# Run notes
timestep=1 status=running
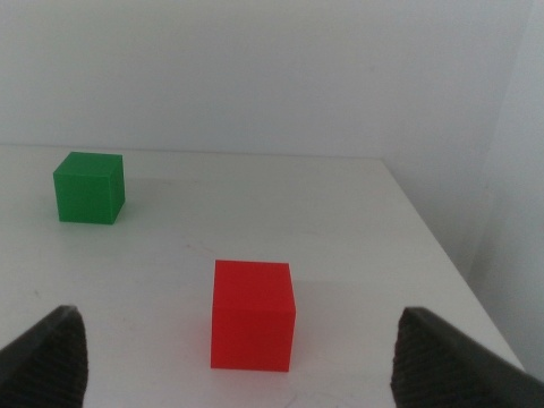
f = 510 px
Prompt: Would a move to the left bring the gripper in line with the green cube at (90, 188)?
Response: Yes

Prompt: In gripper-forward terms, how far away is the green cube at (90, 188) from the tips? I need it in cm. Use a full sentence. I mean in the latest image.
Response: The forward distance from the fingertips along the approach axis to the green cube at (90, 188) is 34 cm.

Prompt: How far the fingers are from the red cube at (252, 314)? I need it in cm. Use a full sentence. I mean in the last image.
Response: The red cube at (252, 314) lies roughly 19 cm from the fingertips.

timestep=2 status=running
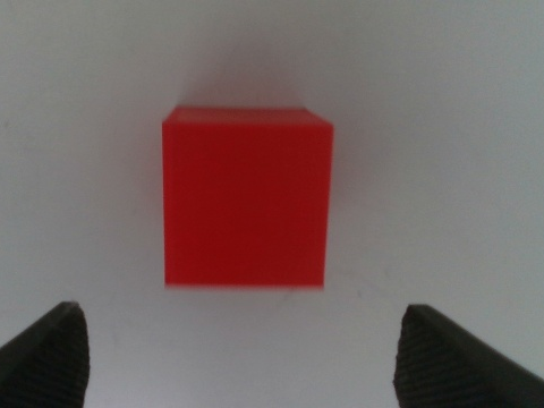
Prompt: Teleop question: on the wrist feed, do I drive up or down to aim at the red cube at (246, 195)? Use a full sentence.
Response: To line up on the red cube at (246, 195), the camera view shows the gripper should go up.

